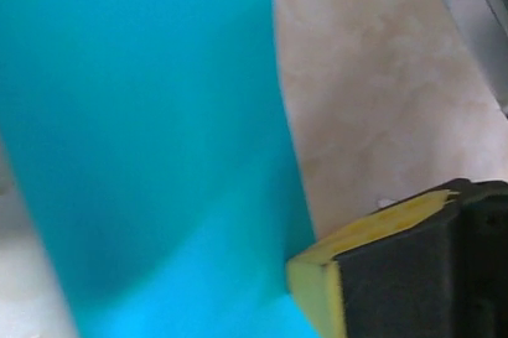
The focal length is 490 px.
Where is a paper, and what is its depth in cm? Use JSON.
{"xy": [118, 31], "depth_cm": 13.2}
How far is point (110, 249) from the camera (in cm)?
13.8
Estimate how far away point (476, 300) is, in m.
0.135
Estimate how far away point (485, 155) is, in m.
0.242
